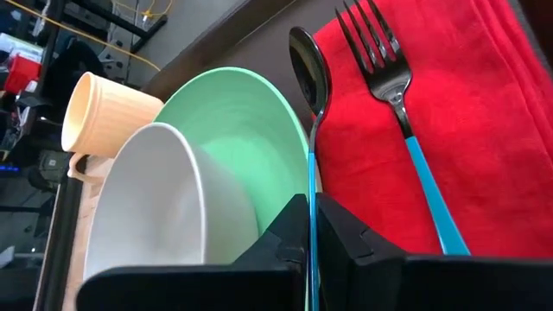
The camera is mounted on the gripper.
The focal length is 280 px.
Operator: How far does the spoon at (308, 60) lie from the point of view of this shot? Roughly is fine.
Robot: It's 138 millimetres away.
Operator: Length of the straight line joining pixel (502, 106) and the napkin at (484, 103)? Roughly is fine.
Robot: Just about 7 millimetres.
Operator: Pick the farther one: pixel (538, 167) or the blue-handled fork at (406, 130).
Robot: The blue-handled fork at (406, 130) is further away.
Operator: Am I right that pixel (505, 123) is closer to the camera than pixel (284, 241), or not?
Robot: No
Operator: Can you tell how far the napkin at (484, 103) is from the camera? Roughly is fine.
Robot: Looks like 128 millimetres.
